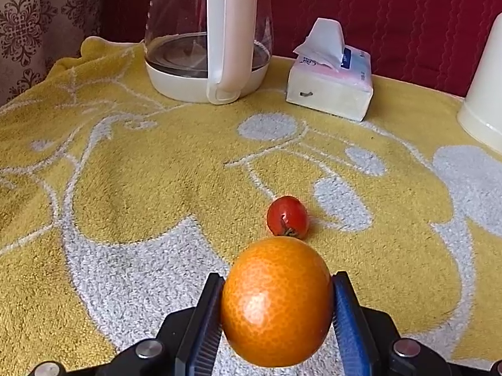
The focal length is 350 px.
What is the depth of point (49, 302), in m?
0.165
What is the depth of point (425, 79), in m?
0.869
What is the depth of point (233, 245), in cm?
22.4
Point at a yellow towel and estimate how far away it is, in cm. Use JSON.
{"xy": [86, 213], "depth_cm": 21.7}
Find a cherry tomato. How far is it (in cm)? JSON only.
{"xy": [288, 219], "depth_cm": 22.5}
